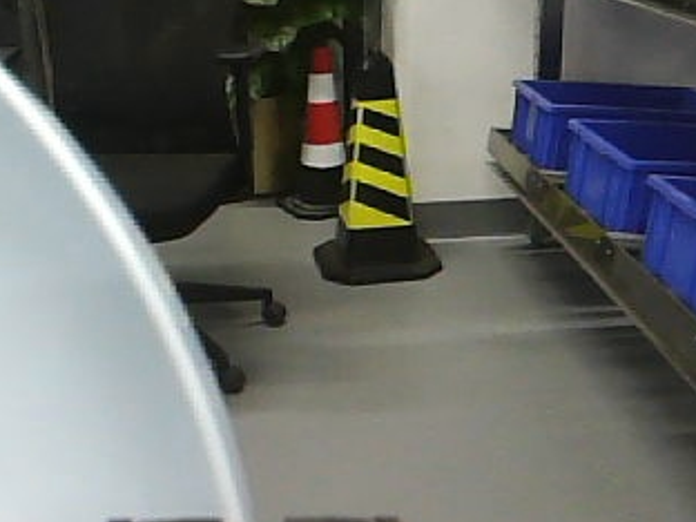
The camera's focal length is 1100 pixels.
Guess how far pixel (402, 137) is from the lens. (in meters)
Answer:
About 2.95 metres from the camera.
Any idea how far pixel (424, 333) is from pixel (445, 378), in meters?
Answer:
They're about 0.24 metres apart.
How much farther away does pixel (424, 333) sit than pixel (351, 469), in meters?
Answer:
Looks like 0.58 metres.
